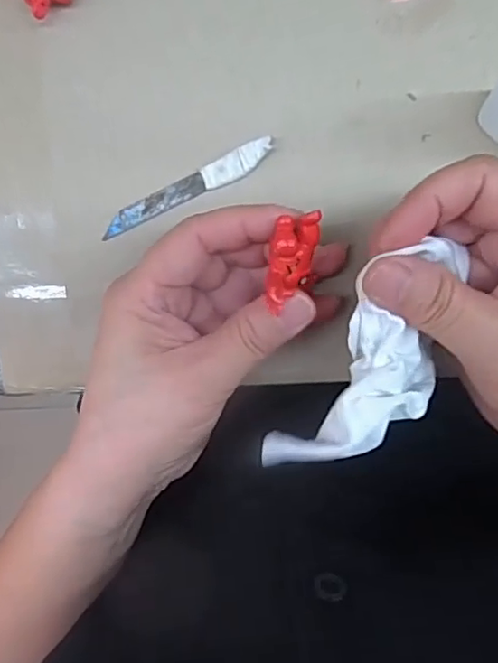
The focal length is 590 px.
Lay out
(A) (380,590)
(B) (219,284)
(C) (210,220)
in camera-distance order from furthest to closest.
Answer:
(B) (219,284), (C) (210,220), (A) (380,590)

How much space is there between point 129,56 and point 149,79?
13mm

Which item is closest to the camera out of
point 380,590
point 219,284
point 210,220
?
point 380,590

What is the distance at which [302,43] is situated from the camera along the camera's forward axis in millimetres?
260

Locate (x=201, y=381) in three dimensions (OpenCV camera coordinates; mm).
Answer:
(-18, 19, 215)

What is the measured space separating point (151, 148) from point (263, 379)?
114 millimetres

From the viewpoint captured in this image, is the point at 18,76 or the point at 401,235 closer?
the point at 401,235

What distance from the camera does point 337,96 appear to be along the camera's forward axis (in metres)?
0.261

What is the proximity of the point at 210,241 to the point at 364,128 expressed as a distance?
0.092 m

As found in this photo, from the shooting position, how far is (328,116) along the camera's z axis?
0.856ft

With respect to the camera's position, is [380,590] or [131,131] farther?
[131,131]

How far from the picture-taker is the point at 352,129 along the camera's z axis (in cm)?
26.1

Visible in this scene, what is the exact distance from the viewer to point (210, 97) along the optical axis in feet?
0.850

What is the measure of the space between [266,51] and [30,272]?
5.53 inches

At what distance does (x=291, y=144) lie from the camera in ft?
0.849

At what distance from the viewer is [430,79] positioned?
0.855 feet

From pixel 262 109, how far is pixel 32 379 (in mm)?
162

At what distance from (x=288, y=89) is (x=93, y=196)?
9.6cm

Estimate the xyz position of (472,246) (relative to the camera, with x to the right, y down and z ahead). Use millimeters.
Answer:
(80, -30, 222)

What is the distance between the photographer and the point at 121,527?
0.248m

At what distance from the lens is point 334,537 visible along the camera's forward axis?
0.725 feet

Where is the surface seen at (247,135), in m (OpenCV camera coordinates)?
(-0.002, -0.083, 0.259)

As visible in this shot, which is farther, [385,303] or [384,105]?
[384,105]
